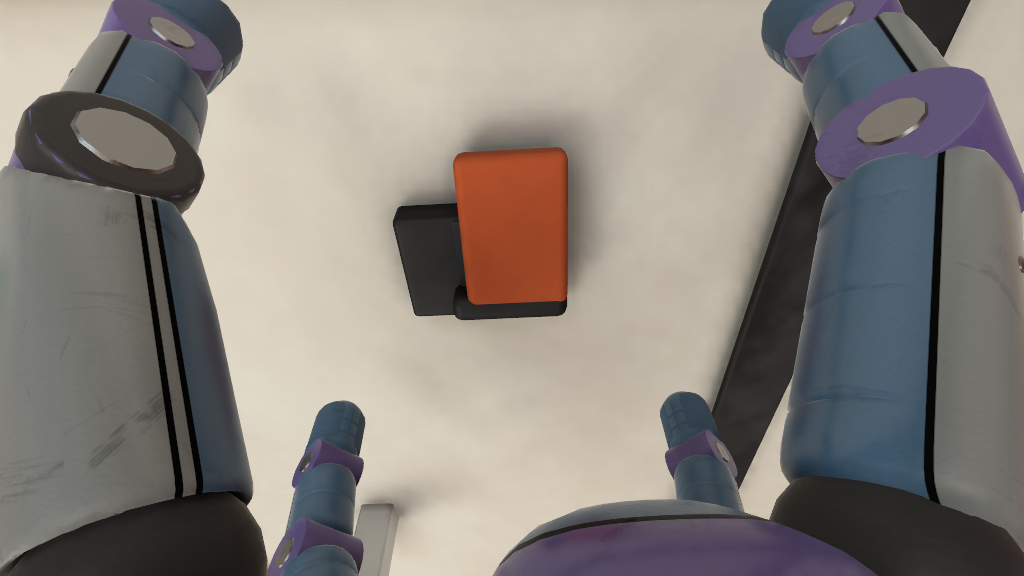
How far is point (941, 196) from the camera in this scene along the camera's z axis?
0.061 meters

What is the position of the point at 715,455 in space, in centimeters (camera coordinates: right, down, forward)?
(7.7, 6.4, 18.1)

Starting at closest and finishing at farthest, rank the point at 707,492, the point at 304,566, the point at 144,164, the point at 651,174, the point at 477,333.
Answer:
the point at 144,164, the point at 304,566, the point at 707,492, the point at 651,174, the point at 477,333

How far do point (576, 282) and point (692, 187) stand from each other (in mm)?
75

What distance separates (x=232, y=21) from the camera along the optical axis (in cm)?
12.0

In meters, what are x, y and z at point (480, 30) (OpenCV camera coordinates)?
(-0.012, -0.098, 0.181)

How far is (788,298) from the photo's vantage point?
0.818 ft

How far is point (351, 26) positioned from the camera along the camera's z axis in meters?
0.179

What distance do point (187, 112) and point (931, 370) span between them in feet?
0.392

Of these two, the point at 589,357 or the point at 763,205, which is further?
the point at 589,357

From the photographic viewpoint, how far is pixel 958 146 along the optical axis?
0.208 feet

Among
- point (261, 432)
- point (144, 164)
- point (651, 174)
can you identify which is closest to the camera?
point (144, 164)

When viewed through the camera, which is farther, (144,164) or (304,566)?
(304,566)

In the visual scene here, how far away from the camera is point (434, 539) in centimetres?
44.6

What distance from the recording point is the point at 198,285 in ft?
0.222

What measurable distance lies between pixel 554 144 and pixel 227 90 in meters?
0.136

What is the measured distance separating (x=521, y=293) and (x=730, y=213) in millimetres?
109

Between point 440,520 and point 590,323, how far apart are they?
26.1cm

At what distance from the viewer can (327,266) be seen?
0.249 meters

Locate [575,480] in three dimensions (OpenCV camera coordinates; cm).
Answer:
(5.1, 15.5, 38.3)

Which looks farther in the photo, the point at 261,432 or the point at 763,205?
the point at 261,432

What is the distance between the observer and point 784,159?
214 millimetres

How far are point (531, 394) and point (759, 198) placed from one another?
0.178 metres
